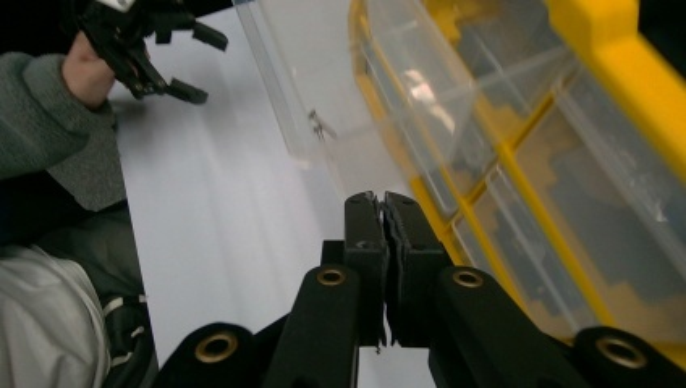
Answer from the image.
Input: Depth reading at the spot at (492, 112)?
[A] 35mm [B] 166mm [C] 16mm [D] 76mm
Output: B
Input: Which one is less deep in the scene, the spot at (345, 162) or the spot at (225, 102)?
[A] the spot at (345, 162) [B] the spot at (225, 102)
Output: A
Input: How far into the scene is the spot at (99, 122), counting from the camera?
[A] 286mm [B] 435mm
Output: B
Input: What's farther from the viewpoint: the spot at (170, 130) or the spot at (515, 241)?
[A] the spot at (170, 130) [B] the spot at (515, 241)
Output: A
